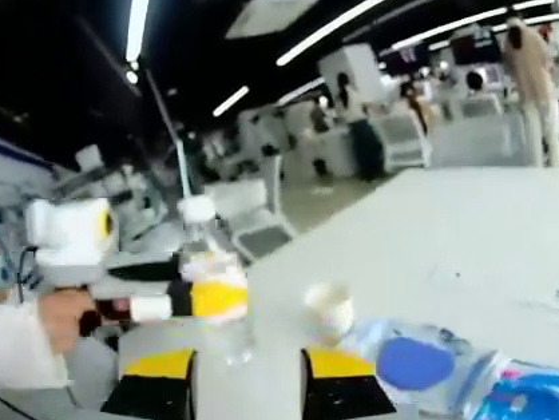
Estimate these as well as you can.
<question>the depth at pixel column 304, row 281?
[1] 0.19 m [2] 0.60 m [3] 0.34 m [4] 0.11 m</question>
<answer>[2]</answer>
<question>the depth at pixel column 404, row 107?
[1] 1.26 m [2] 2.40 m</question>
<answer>[2]</answer>
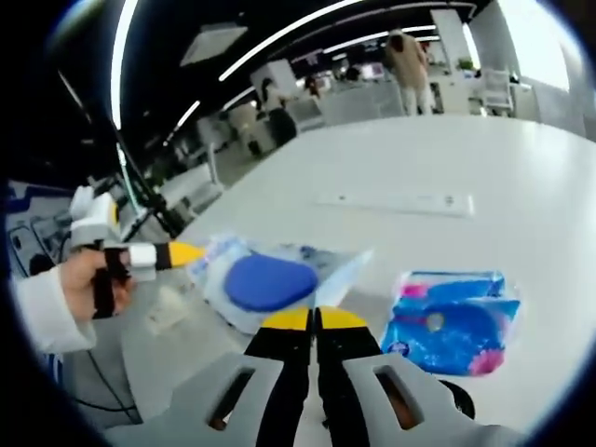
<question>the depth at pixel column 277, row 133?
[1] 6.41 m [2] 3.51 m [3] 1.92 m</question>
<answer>[2]</answer>
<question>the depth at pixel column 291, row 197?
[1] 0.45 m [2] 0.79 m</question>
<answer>[1]</answer>
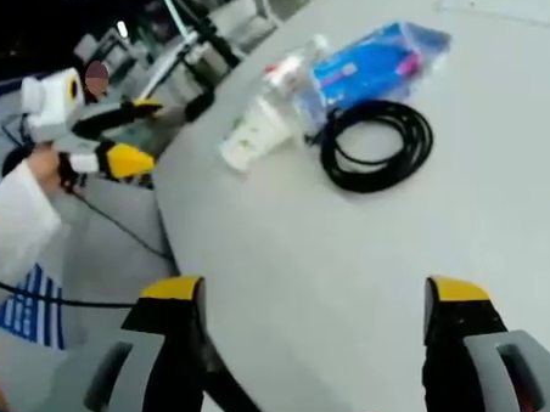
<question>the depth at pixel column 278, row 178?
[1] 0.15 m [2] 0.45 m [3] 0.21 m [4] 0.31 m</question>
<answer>[4]</answer>
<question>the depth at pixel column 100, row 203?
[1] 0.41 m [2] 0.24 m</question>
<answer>[1]</answer>
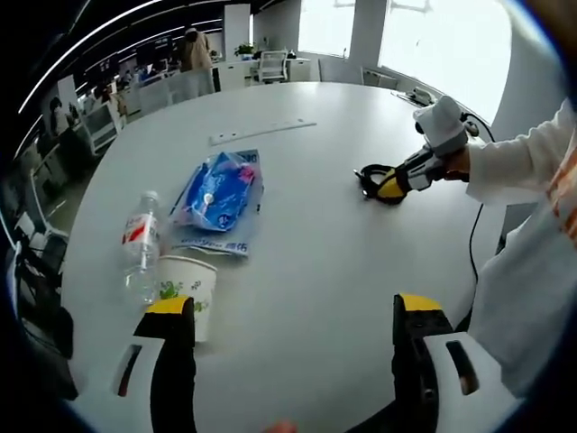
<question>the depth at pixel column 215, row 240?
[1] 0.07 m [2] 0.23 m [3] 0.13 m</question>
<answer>[2]</answer>
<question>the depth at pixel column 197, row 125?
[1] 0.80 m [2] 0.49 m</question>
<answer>[2]</answer>
